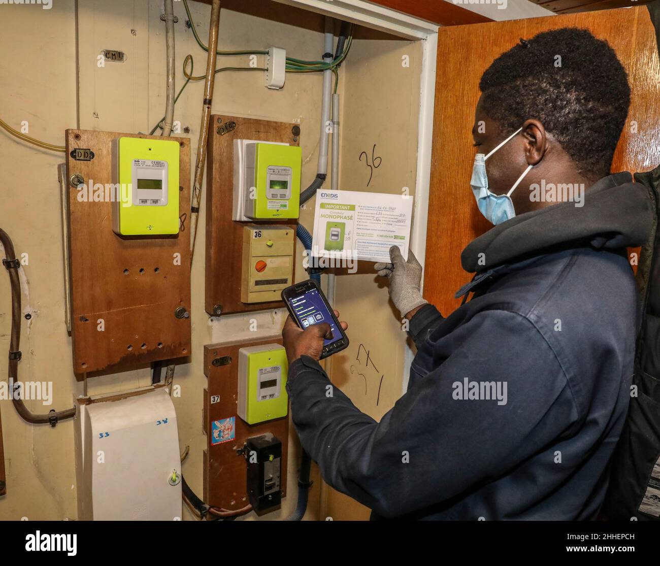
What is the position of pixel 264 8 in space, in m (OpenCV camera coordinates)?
(-0.22, -0.93, 1.71)

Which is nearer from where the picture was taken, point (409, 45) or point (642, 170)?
point (642, 170)

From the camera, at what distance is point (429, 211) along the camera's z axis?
5.33 ft

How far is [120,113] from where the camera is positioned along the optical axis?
58.7 inches

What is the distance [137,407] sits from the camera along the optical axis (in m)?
1.54

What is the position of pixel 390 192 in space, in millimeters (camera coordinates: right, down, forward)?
(213, -318, 1766)

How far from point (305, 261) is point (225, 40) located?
0.82 metres

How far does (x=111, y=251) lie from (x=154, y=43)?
2.10 feet

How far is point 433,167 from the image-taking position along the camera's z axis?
1.59 meters

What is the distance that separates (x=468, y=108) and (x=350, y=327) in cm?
94

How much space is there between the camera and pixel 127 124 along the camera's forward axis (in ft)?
4.95

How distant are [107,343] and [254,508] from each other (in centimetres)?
88

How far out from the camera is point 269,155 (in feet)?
5.32

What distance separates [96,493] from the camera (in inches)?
56.4

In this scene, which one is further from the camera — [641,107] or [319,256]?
[319,256]

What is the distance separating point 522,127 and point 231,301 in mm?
1164

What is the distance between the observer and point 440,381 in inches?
31.1

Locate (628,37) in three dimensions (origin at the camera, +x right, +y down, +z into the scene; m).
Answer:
(0.69, -0.57, 1.16)
